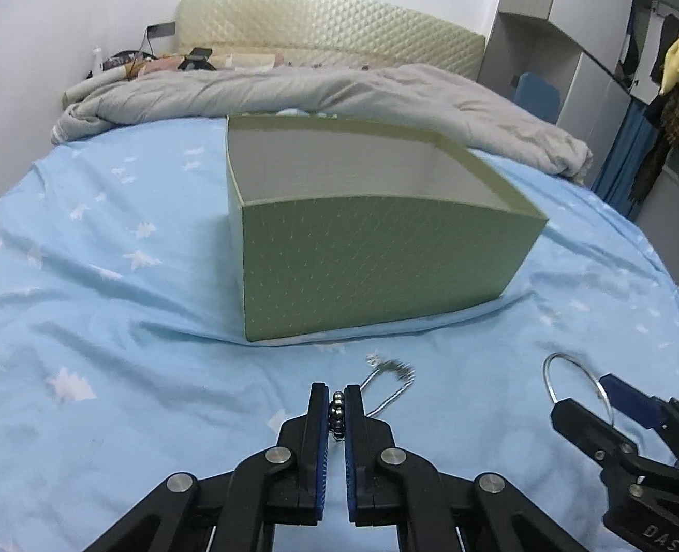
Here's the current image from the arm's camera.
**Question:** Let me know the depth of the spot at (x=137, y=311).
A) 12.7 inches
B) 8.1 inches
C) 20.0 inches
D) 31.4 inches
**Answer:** B

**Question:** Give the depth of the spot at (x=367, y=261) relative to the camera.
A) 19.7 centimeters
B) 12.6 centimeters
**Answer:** A

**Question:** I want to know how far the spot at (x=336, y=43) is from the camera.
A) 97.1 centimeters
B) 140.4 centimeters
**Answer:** B

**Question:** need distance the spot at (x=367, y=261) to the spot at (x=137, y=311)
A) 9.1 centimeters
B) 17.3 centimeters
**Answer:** B

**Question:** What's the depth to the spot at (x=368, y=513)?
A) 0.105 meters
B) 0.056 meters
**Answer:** B

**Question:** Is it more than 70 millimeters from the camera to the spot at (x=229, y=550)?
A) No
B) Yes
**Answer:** A

